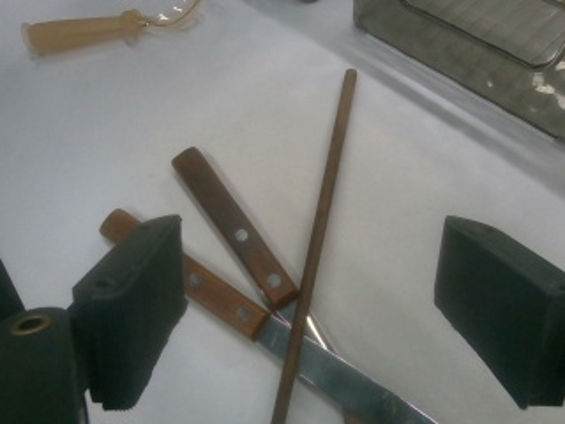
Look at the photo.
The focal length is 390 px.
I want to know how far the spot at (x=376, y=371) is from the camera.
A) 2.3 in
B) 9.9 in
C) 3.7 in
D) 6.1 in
D

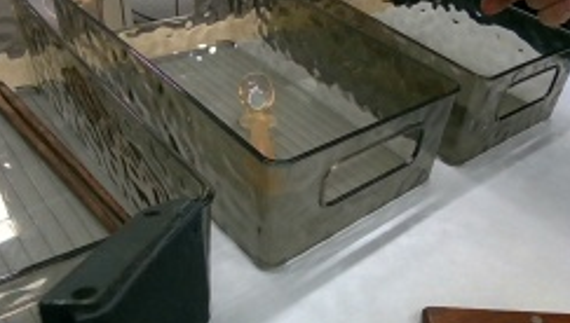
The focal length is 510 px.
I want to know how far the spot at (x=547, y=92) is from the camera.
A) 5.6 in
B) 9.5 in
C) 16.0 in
C

